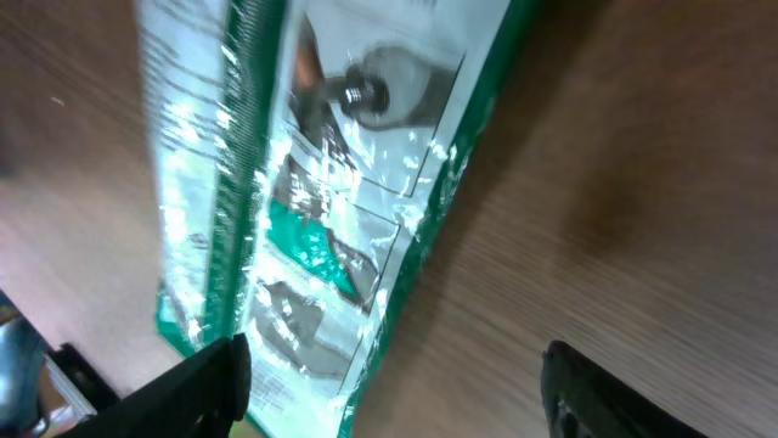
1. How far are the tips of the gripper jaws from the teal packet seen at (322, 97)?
2.9 in
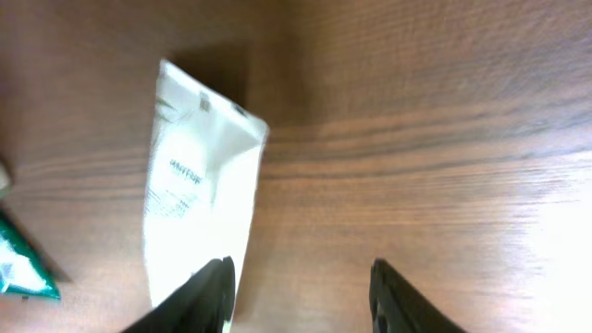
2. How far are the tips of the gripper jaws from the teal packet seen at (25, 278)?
15.1 in
